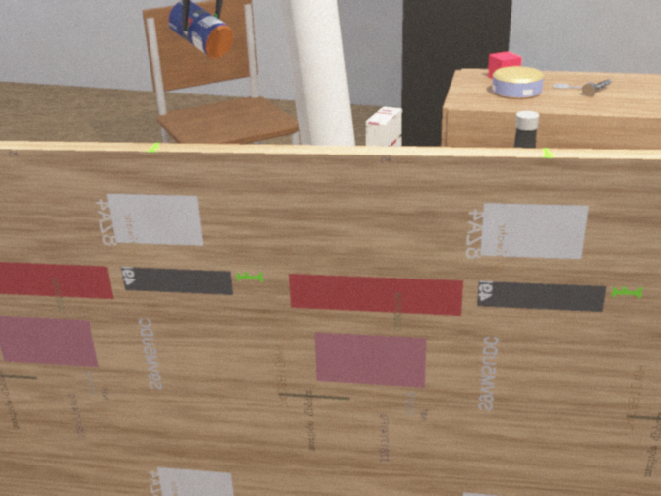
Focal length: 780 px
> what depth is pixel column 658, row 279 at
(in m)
0.72 metres
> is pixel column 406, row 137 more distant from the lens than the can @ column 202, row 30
yep
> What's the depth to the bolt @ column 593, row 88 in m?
1.32 metres
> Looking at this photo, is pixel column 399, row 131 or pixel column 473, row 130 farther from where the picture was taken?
pixel column 399, row 131
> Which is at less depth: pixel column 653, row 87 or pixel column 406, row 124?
pixel column 653, row 87
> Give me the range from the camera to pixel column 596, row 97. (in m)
1.32 metres
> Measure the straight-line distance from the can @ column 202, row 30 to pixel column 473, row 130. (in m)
0.52 metres
